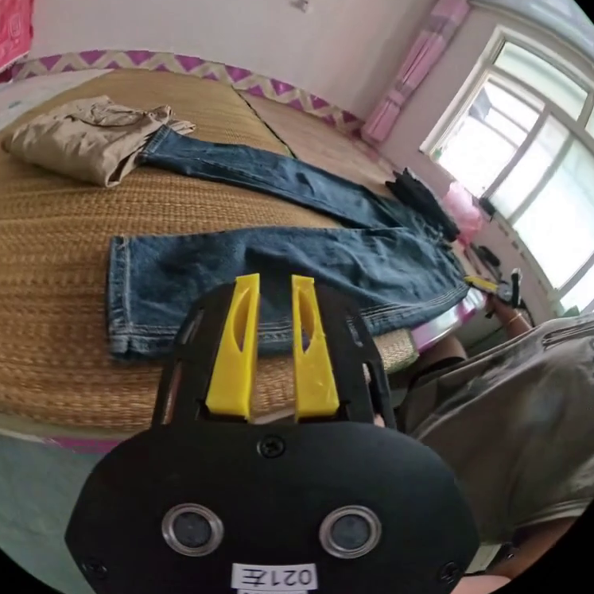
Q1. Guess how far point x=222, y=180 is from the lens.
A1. 41.4cm

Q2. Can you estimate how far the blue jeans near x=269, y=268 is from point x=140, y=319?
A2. 19.2cm

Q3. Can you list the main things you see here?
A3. Jeans, beige garment, woven mat, gripper, window, curtain, person

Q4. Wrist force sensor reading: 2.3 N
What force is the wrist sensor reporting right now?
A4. The wrist force sensor is reporting 2.3 N.

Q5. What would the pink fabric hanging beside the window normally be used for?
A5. Blocking light and giving privacy

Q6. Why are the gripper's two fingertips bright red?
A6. They aren't red; the gripper's two fingertips are yellow.

